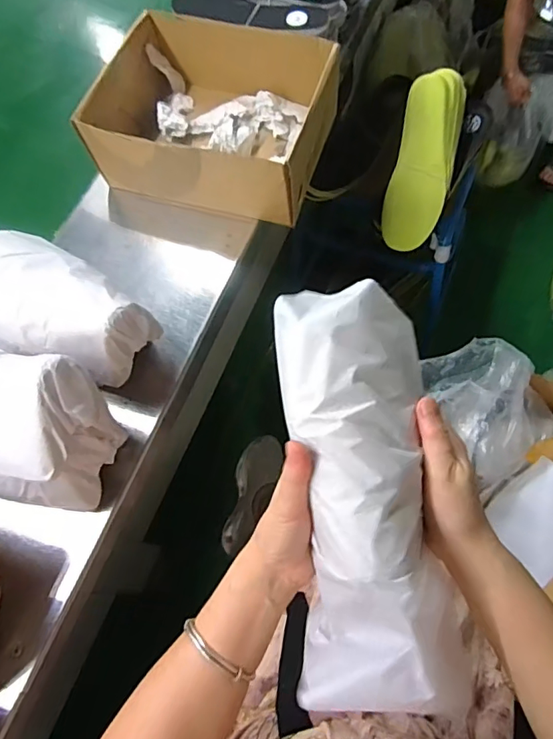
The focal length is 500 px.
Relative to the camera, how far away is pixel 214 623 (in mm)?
370

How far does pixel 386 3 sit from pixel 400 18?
0.563ft

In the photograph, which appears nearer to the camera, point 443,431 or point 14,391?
point 443,431

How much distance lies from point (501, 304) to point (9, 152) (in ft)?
4.063

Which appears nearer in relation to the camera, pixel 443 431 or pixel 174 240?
pixel 443 431

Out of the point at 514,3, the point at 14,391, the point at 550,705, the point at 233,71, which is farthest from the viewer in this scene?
the point at 514,3

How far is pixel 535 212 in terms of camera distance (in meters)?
1.413

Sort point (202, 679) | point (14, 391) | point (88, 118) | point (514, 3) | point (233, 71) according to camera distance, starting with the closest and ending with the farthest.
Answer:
1. point (202, 679)
2. point (14, 391)
3. point (88, 118)
4. point (233, 71)
5. point (514, 3)

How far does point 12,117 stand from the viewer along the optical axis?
0.834 m

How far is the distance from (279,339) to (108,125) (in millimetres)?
450

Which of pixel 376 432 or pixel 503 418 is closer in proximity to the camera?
pixel 376 432

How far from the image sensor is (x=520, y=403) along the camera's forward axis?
77.4 centimetres

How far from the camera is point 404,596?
29.1cm

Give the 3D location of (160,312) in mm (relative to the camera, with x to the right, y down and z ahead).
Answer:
(-132, -64, 614)

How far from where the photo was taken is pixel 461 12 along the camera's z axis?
1.440 meters

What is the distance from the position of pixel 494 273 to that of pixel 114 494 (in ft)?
4.309

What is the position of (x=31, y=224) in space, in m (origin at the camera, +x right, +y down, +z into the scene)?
(-0.330, -0.196, 0.742)

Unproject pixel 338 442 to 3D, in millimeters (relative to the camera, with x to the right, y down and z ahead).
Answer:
(43, 50, 330)

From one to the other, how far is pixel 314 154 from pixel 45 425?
1.471ft

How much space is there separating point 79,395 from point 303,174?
369 mm

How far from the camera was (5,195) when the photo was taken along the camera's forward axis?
76.0cm

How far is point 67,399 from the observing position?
0.435 m

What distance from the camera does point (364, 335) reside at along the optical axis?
13.57 inches
